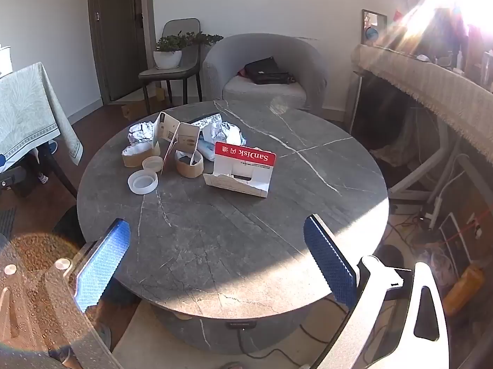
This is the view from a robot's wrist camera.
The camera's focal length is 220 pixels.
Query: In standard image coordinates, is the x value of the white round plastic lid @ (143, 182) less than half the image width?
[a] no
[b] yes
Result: [b] yes
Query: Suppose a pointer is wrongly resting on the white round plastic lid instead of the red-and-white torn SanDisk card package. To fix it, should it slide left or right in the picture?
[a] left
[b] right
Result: [b] right
